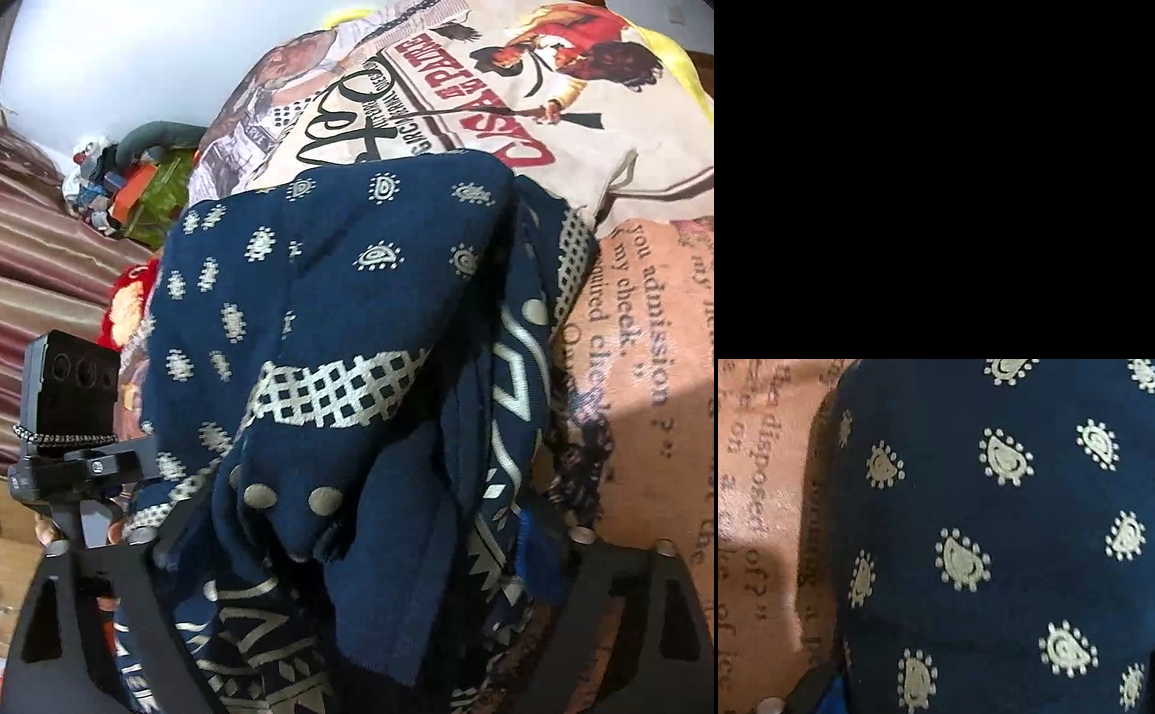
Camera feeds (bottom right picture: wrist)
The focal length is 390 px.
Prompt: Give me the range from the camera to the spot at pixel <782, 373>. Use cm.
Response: 12.5 centimeters

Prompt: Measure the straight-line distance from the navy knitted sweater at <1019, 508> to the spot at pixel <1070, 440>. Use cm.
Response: 1.9 centimeters

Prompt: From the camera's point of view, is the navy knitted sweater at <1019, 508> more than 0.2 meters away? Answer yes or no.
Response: no

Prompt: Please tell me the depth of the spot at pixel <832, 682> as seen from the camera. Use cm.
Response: 9.2 centimeters

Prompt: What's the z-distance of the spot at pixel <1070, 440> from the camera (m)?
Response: 0.079 meters

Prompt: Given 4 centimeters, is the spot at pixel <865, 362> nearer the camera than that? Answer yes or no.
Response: no

